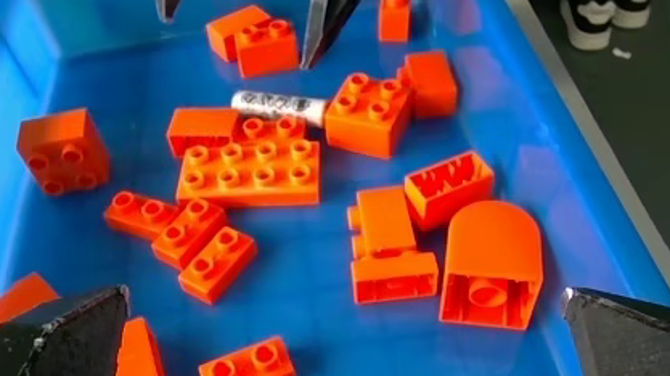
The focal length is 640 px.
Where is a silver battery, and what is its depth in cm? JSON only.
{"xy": [251, 103], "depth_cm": 29.5}
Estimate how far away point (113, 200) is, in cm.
28.3
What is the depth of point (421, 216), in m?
0.24
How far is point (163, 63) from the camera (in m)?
0.35
